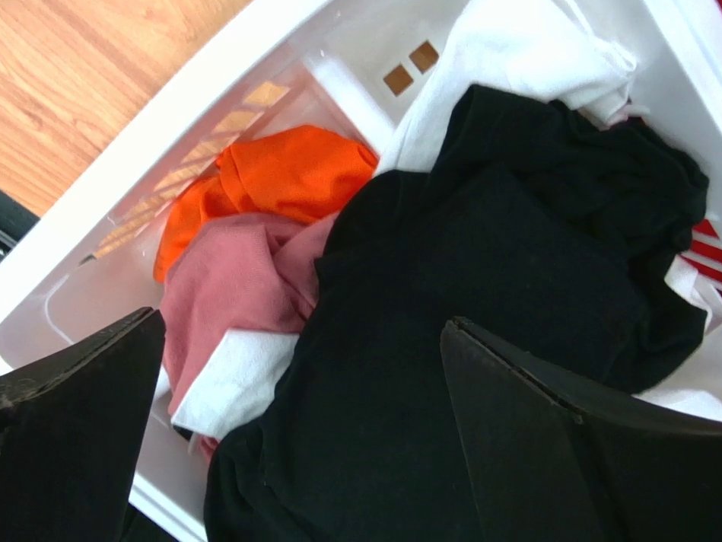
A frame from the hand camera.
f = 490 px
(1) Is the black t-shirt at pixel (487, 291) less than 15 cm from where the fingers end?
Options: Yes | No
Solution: Yes
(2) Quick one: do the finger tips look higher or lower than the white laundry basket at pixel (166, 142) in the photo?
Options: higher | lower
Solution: lower
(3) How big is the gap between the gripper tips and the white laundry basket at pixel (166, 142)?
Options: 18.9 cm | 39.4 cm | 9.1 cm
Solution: 9.1 cm
